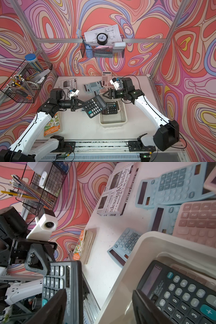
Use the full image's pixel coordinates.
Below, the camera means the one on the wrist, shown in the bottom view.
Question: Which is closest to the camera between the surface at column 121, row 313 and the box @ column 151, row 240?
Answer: The box @ column 151, row 240

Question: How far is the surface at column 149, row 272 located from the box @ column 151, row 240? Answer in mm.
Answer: 103 mm

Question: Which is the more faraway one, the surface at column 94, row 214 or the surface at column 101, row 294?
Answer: The surface at column 94, row 214

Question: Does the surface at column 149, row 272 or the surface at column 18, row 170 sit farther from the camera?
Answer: The surface at column 18, row 170

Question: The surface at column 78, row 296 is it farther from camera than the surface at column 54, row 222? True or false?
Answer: False

